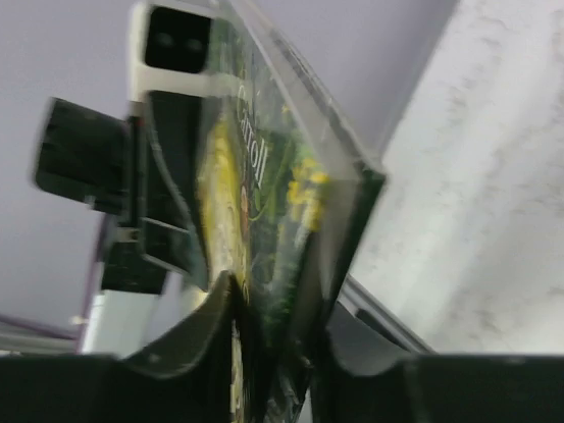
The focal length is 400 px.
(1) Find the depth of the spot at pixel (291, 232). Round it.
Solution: 9 cm
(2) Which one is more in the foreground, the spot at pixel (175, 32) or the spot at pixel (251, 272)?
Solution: the spot at pixel (251, 272)
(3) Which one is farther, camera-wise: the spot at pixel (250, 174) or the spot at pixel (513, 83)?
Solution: the spot at pixel (513, 83)
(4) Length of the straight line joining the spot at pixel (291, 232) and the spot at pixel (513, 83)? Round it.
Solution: 60 cm
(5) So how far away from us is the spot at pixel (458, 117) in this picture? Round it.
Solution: 62 cm
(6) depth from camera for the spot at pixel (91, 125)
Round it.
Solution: 28 cm
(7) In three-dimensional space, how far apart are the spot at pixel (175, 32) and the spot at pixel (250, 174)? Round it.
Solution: 16 cm
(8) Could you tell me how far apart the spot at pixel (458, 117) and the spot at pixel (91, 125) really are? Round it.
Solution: 54 cm
